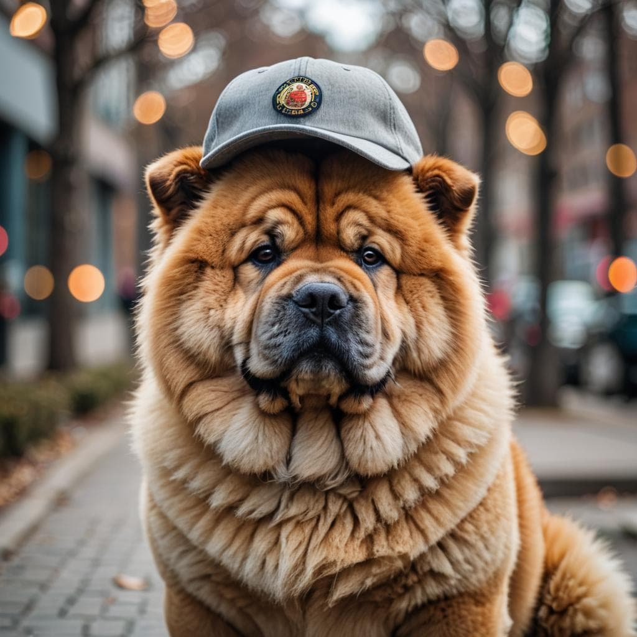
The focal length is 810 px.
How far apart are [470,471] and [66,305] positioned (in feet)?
28.7

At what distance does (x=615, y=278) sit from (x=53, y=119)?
1209 cm

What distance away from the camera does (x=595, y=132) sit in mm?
42562

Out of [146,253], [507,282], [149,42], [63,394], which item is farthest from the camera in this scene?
[507,282]

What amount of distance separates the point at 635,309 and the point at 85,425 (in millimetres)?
8261

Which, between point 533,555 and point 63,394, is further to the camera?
point 63,394

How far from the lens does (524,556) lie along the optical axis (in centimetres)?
286

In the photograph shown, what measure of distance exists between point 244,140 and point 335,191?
1.10 ft

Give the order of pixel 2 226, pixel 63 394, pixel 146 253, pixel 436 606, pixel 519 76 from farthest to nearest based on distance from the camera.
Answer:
pixel 2 226 > pixel 519 76 > pixel 63 394 > pixel 146 253 > pixel 436 606

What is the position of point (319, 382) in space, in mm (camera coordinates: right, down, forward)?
(3, 196, 2490)

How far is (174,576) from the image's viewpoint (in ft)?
8.71

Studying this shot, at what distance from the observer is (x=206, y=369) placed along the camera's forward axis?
8.52 ft

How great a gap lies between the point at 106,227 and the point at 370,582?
25.7 metres

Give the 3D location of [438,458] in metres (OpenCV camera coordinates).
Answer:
(0.38, 0.45, 2.59)

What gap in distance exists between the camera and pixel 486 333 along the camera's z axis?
2.80 m

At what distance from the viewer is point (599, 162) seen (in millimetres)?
42312

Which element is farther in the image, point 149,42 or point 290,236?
point 149,42

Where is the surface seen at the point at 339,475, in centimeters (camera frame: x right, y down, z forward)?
(7, 50, 259)

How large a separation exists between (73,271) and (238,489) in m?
8.76

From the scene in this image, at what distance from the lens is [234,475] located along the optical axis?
2.61 meters

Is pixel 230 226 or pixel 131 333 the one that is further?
pixel 131 333

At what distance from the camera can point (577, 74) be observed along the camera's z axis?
1350 inches

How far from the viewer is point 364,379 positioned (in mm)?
2479
